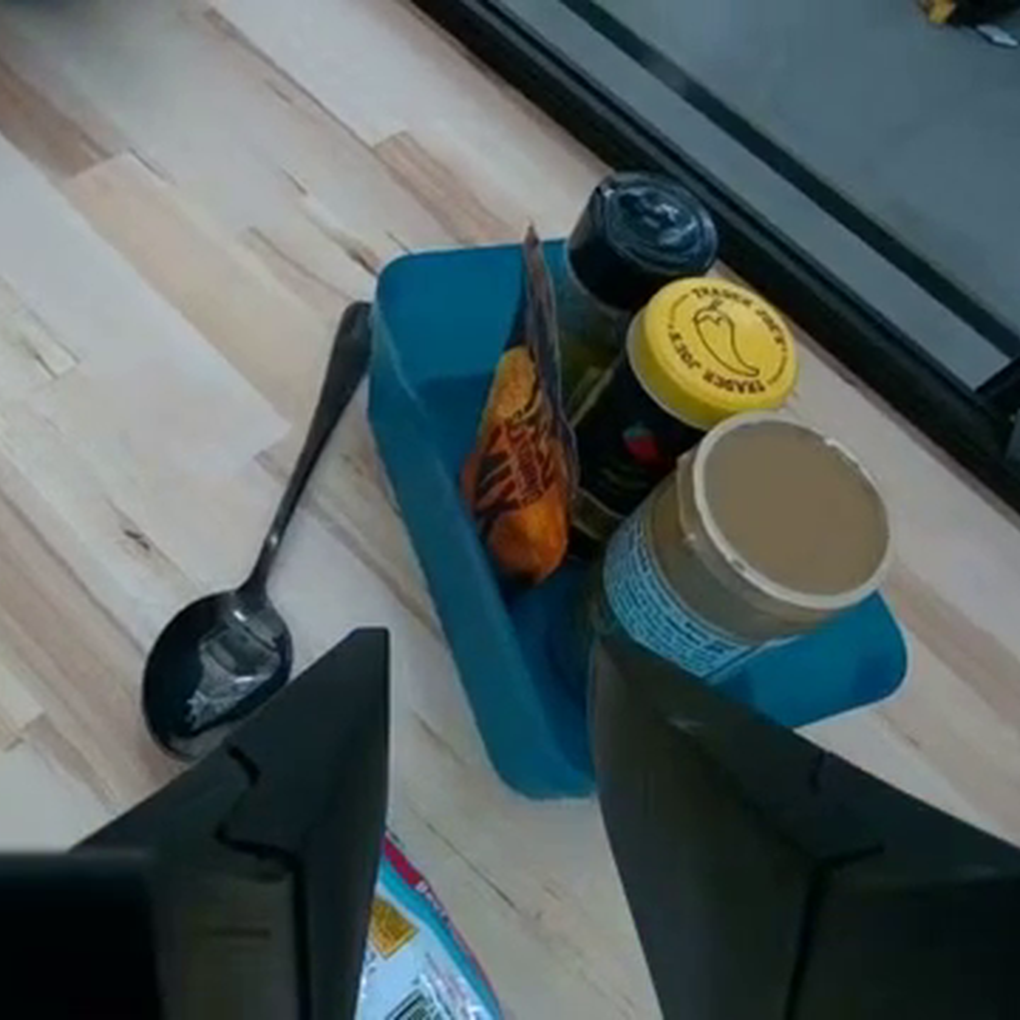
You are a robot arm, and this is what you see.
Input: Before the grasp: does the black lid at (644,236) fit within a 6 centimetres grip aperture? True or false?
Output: True.
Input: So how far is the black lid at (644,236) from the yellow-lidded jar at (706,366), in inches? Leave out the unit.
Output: 2.1
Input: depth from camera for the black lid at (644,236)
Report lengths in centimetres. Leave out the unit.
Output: 28.9
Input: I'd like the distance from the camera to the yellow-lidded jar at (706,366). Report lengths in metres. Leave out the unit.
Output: 0.262
